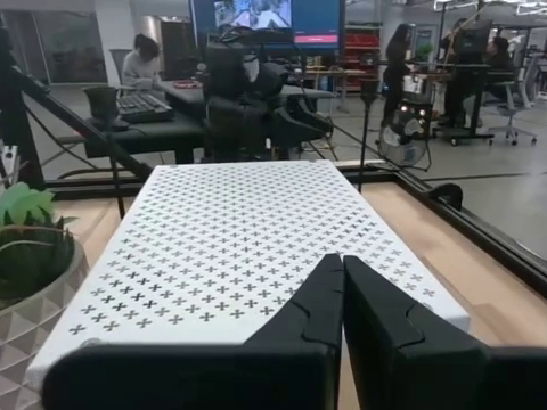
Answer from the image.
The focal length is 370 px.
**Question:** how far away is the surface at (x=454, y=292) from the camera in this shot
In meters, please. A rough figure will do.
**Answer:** 0.43 m

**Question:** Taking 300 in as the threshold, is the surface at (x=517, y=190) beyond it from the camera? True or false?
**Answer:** false

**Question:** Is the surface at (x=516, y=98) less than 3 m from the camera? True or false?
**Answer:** false

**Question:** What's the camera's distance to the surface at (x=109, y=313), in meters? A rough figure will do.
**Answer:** 0.21 m

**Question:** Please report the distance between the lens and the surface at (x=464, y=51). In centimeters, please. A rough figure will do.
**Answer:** 401 cm

